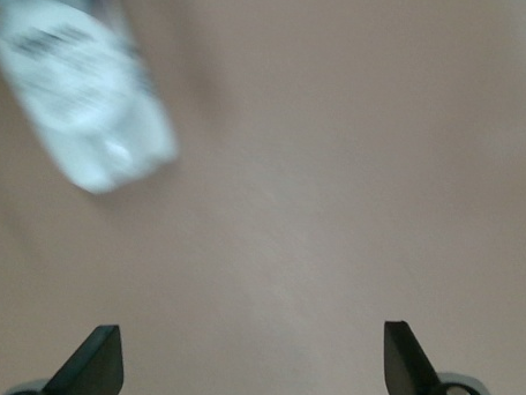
[INFO] the can located at (55, 50) offset from fingertips (cm): left 12, up 12, forward 11
